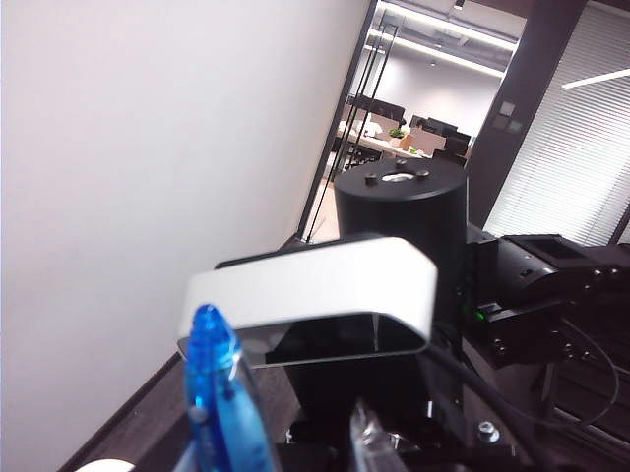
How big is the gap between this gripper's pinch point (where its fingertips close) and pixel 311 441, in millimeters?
75

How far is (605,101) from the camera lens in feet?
8.501

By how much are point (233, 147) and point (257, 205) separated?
47.4 cm

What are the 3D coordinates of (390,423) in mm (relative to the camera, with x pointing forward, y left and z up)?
(157, -23, -65)

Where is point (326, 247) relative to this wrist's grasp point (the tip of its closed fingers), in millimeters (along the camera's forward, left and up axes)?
(30, -10, 35)

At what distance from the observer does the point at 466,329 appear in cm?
22.5

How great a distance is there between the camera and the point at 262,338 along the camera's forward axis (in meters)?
0.121

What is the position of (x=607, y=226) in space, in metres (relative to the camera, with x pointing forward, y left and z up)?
(2.706, -1.713, 0.063)

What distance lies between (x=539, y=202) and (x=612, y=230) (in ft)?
1.462

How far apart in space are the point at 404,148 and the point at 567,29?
1.741 m

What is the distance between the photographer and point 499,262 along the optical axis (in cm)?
23.8

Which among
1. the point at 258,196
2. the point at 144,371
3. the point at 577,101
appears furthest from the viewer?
the point at 577,101

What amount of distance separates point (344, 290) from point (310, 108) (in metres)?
2.195

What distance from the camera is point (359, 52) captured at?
2.758 metres

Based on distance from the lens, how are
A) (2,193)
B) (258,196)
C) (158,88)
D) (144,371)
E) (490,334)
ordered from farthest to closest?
1. (258,196)
2. (144,371)
3. (158,88)
4. (2,193)
5. (490,334)

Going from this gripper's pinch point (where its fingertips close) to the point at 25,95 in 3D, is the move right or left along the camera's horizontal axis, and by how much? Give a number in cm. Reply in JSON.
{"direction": "left", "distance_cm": 43.8}

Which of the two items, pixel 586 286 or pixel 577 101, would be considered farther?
pixel 577 101

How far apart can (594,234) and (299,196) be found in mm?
1806

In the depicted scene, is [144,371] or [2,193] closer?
[2,193]

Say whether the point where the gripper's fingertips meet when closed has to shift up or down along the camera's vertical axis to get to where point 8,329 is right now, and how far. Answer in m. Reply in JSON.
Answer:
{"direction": "down", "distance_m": 0.129}

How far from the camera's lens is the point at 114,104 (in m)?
0.869

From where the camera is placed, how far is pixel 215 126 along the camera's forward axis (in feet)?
4.336

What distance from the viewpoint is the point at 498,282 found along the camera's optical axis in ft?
0.748

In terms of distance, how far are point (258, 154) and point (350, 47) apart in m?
1.178

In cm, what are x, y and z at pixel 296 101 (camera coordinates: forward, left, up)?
(197.2, 11.7, 59.8)

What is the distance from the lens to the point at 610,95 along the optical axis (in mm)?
2578

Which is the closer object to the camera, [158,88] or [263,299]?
[263,299]
